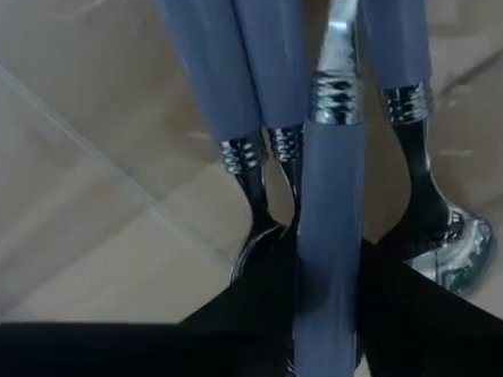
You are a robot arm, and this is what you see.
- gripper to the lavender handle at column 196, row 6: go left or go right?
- Left.
